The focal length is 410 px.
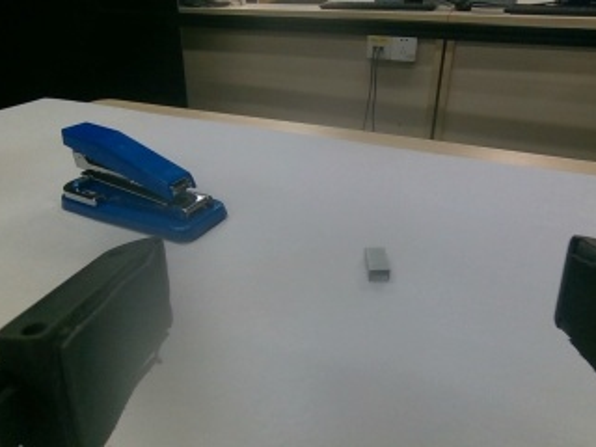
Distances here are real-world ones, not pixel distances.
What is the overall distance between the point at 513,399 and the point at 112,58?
1222 mm

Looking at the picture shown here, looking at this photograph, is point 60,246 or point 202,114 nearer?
point 60,246

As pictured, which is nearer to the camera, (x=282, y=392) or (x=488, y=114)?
(x=282, y=392)

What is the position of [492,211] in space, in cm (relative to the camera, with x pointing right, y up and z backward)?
(14.9, 0.9, -30.0)

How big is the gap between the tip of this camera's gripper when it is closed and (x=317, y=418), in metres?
0.09

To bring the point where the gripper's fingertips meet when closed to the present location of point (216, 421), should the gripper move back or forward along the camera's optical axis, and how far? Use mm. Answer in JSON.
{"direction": "forward", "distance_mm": 55}

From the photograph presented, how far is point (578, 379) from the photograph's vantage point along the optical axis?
17.2 centimetres

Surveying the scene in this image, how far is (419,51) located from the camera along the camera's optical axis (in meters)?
1.35

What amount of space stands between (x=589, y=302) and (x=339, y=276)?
0.17 metres

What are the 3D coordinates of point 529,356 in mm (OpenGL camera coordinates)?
(110, -63, -184)

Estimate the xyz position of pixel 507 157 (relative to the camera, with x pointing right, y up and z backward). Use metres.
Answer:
(0.244, 0.077, -0.454)

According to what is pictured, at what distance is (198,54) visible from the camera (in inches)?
65.41

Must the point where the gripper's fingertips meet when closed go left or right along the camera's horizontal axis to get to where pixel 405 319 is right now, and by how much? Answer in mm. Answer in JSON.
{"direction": "right", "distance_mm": 40}

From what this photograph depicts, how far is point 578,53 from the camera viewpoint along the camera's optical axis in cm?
118.5

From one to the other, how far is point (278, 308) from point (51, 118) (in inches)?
19.25

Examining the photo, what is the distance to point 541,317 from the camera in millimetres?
205

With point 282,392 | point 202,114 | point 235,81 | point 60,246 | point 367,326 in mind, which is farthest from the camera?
point 235,81

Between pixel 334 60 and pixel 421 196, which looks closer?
pixel 421 196

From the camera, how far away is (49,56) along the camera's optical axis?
952mm

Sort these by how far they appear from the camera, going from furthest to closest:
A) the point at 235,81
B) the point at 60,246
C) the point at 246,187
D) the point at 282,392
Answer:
1. the point at 235,81
2. the point at 246,187
3. the point at 60,246
4. the point at 282,392

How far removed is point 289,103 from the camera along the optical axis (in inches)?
62.68

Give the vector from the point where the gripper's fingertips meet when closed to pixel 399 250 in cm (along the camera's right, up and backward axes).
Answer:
(5.1, -1.2, -15.3)

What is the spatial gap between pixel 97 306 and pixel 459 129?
60.34 inches

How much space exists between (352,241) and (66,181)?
270 mm

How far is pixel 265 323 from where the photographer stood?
0.701 ft

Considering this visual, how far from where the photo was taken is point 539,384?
17.1cm

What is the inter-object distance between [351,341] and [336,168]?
215 mm
